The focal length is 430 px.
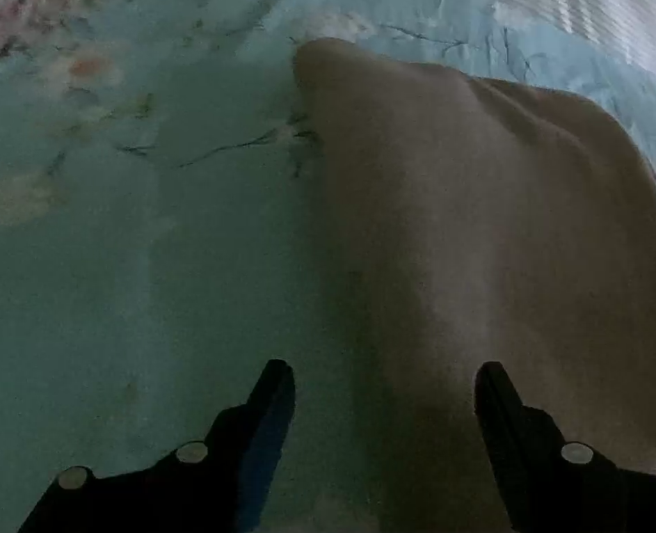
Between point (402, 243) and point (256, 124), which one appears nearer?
point (402, 243)

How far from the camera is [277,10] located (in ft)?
1.187

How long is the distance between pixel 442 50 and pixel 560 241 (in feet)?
0.833

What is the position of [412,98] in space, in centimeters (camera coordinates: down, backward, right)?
(-9.7, -22.9, 4.7)

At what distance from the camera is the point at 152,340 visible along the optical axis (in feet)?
0.578

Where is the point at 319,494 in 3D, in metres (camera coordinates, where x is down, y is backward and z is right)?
(0.086, -0.145, -0.005)

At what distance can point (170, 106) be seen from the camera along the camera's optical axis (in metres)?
0.273

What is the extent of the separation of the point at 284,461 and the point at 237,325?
6.3 centimetres

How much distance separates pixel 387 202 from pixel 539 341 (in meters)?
0.093

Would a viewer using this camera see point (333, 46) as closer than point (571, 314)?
No

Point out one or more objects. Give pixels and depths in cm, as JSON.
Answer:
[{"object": "folded pinkish-beige garment", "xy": [504, 264], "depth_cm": 18.5}, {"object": "light-blue floral bedspread", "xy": [44, 279], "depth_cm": 18.4}]

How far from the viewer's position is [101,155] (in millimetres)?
238

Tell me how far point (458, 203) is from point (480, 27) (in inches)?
13.81

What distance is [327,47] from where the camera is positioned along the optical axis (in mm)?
261

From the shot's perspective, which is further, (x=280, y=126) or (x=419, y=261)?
(x=280, y=126)

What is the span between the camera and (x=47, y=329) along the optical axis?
17.0 centimetres

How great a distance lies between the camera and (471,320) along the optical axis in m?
0.167

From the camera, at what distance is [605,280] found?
7.31 inches
